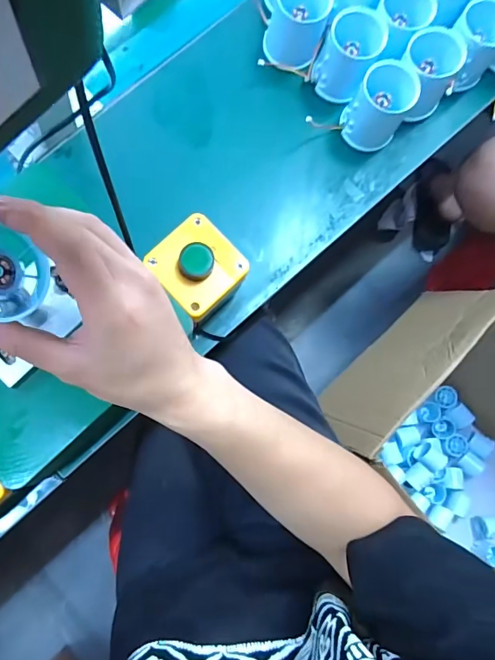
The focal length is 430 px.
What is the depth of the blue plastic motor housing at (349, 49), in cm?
41.5
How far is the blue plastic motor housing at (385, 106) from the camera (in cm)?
40.8
